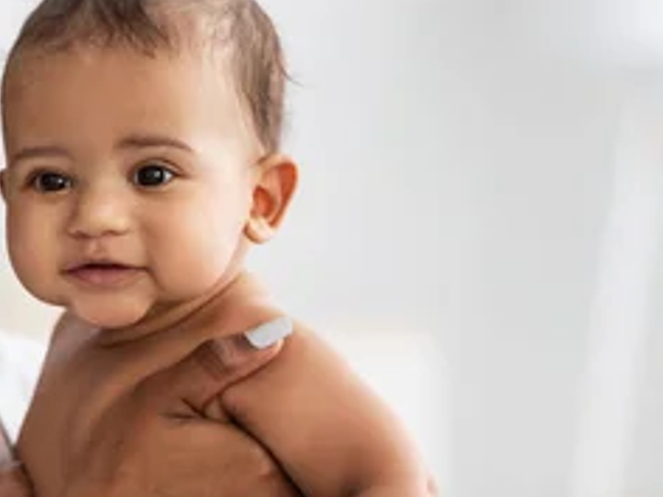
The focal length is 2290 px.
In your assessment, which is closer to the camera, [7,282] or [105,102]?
[105,102]

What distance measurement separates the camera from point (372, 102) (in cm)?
370

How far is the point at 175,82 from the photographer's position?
1370 mm

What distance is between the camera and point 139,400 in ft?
4.67

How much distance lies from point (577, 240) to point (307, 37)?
549 mm

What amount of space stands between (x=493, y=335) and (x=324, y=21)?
0.58m

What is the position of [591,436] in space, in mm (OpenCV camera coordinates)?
(414, 301, 3679)

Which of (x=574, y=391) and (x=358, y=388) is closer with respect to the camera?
(x=358, y=388)

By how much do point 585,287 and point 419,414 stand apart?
1.64 ft

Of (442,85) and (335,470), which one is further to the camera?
(442,85)

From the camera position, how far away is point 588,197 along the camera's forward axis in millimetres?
3751

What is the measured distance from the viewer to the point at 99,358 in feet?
4.84

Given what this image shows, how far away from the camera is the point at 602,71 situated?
376cm

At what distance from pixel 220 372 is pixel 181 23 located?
0.21 meters

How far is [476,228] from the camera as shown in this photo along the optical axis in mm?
3736

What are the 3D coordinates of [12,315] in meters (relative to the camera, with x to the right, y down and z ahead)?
(-0.46, 0.10, 3.28)

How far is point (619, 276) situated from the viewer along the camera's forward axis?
3704mm

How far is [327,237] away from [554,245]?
38cm

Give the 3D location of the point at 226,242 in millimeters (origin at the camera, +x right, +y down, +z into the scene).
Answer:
(-65, -4, 1409)

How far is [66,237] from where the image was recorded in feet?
4.55

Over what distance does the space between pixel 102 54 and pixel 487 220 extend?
2399 millimetres
